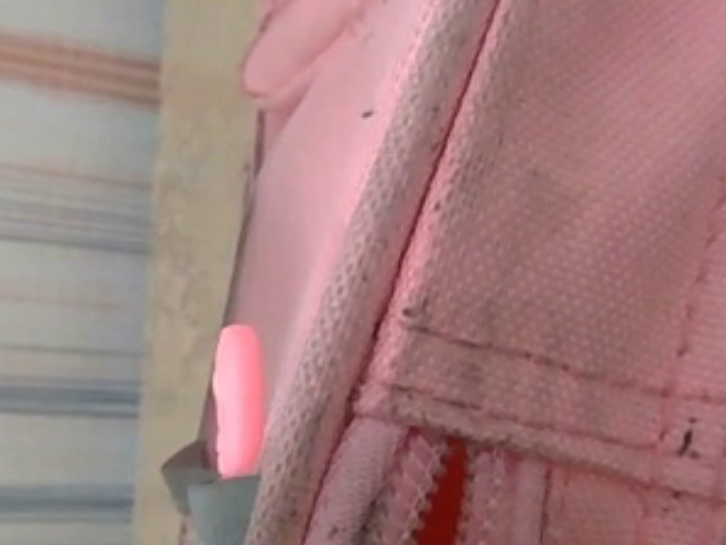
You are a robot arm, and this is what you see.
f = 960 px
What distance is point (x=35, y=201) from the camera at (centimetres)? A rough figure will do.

64 centimetres.

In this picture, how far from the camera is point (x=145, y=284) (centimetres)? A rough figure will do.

It's about 68 centimetres away.

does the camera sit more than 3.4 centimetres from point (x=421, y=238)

Yes.

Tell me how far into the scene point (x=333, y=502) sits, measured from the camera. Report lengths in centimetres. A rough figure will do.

It's 8 centimetres away.

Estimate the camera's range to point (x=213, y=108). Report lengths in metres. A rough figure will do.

0.54 metres from the camera.

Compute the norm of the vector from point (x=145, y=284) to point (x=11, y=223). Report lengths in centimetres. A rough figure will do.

approx 10 centimetres

